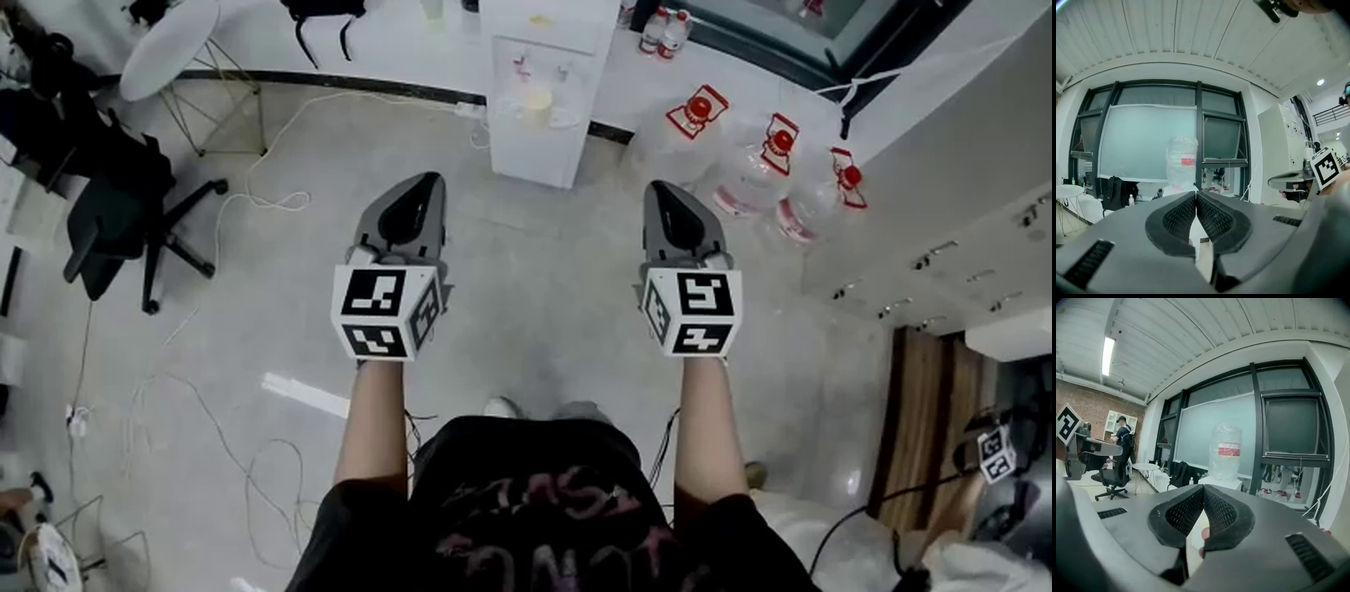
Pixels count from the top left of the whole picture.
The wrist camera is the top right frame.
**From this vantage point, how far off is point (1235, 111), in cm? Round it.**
177

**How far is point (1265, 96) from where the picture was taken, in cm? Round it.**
158

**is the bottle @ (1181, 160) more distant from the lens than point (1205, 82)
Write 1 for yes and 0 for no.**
0

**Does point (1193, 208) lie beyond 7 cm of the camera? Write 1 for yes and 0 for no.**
1

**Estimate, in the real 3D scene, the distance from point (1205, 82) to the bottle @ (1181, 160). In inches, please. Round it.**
63

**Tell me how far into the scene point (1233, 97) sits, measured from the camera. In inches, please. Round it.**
71

